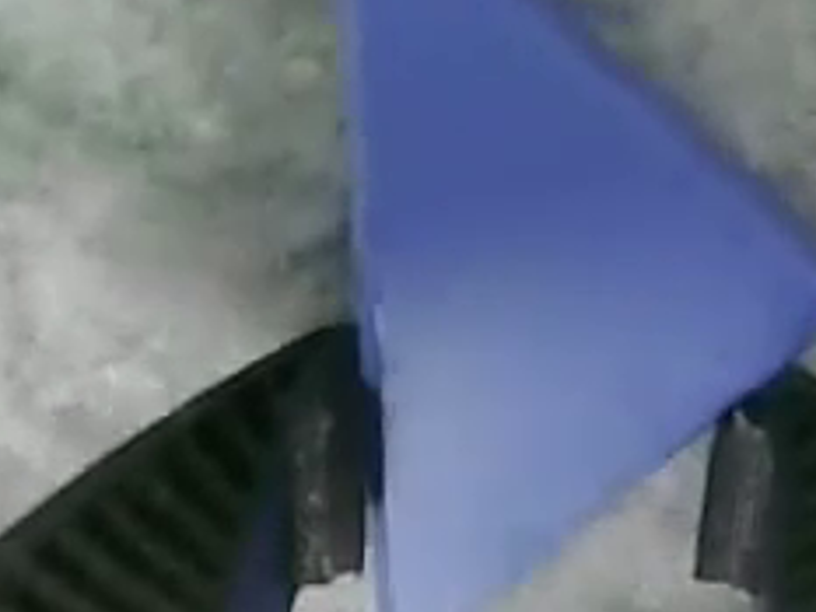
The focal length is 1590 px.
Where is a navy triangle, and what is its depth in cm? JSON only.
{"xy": [537, 246], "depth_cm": 10.5}
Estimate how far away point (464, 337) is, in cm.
10.9
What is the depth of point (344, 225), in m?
0.114
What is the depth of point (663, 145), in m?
0.103
